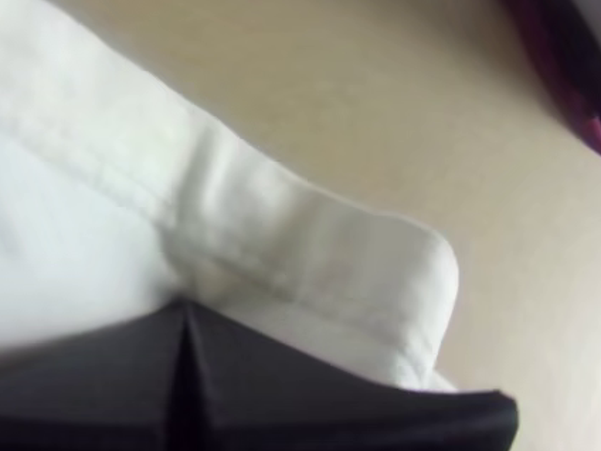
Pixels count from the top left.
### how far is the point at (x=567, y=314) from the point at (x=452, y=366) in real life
Roughly 7.2 centimeters in a straight line.

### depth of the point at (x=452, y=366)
14.9 centimeters, roughly.

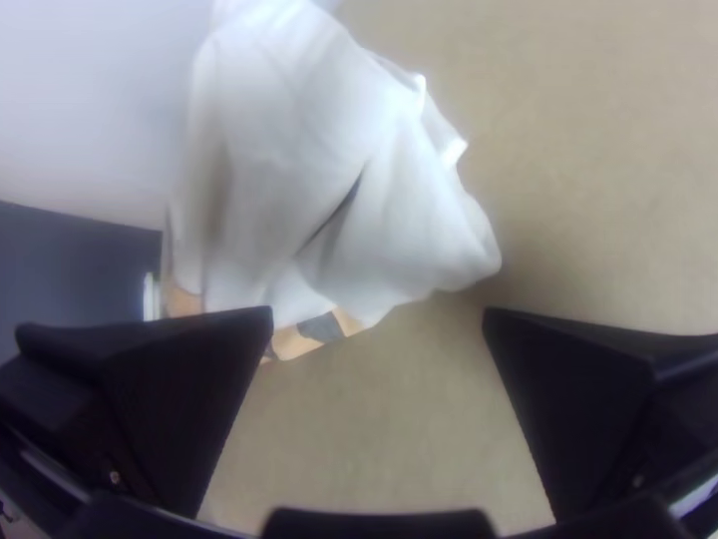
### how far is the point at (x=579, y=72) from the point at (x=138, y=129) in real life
Roughly 73.7 centimeters in a straight line.

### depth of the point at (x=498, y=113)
12.1 centimeters, roughly.

